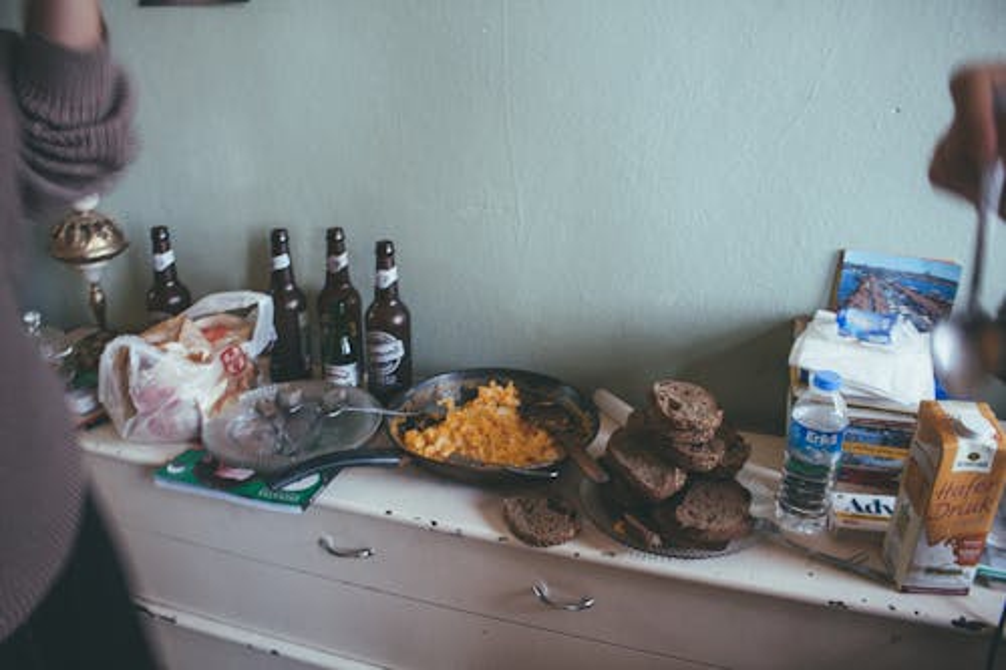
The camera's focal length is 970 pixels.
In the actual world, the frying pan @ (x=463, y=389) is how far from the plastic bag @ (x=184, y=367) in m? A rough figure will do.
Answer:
0.4 metres
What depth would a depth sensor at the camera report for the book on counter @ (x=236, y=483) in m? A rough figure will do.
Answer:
1.3 metres
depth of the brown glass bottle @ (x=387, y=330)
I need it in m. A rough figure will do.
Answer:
1.4 metres
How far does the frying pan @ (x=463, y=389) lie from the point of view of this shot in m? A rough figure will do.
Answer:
1.4 metres
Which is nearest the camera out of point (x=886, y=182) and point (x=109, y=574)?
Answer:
Point (x=109, y=574)
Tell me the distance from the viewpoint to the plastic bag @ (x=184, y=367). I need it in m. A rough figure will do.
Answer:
1.3 metres
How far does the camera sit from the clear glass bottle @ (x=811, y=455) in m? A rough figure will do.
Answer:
1.2 metres
